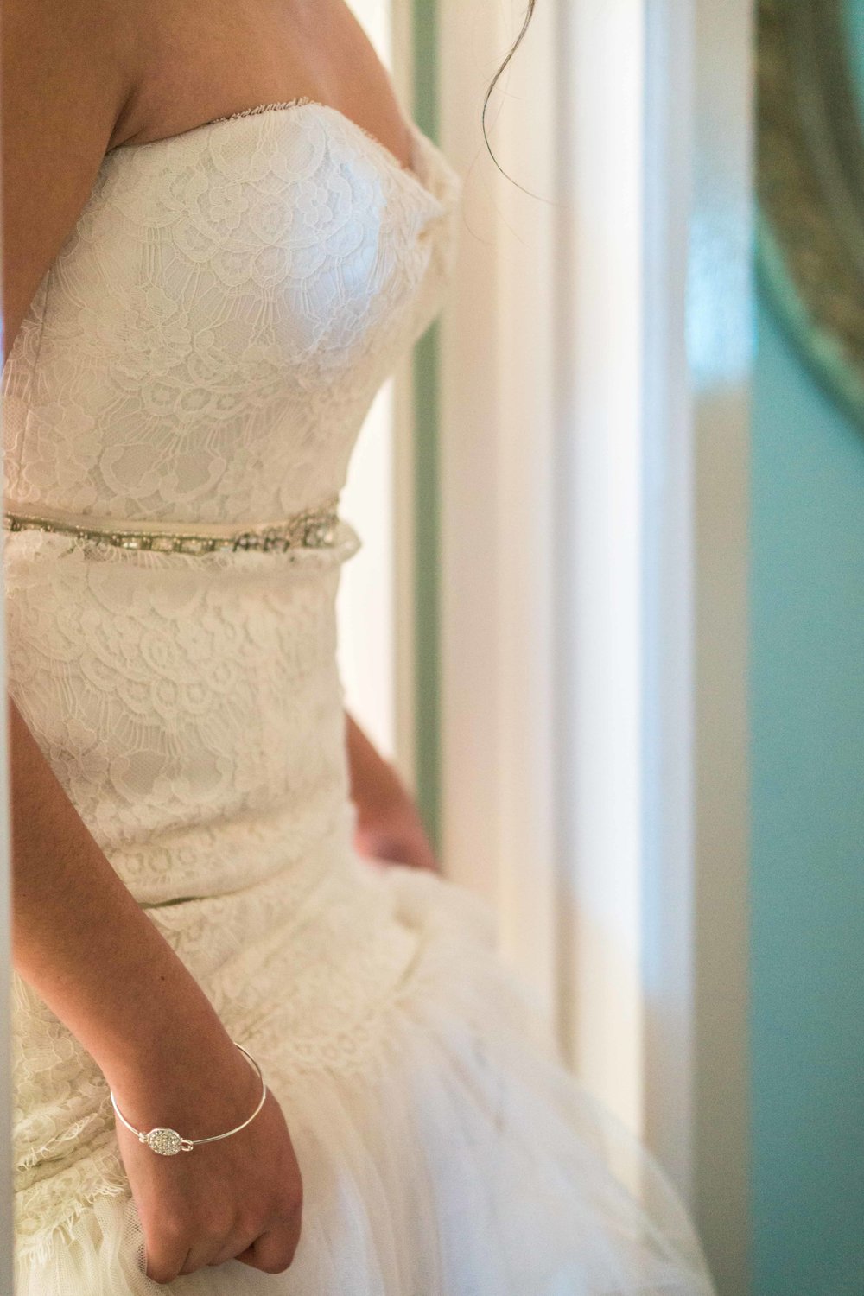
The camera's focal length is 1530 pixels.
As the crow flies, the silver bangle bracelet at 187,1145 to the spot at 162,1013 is 2.1 in.
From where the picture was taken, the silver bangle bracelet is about 24.8 in away.
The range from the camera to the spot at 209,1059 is 25.3 in.
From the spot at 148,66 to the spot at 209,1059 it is 16.6 in.
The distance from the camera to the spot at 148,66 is 25.5 in.
